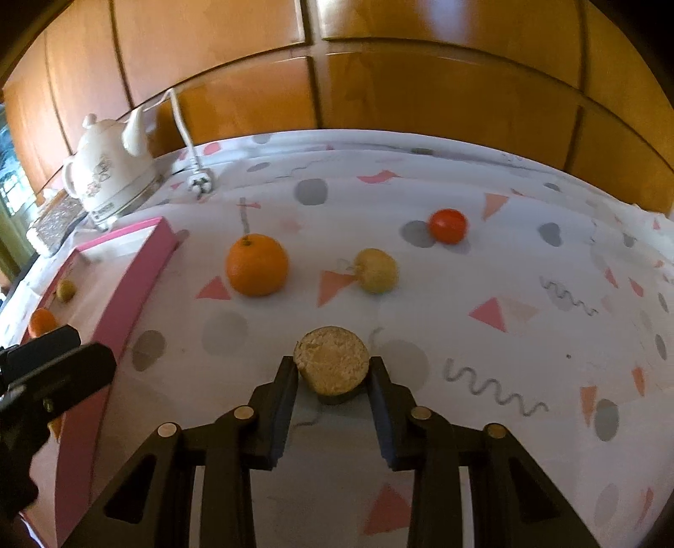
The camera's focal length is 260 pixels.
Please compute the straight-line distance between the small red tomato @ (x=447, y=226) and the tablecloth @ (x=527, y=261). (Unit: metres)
0.077 metres
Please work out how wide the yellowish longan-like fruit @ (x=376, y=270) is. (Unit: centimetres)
2.8 centimetres
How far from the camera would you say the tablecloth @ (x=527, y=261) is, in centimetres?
16.6 centimetres
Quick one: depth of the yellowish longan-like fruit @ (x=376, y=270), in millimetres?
148 millimetres
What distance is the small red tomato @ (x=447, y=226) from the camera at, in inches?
6.8 inches
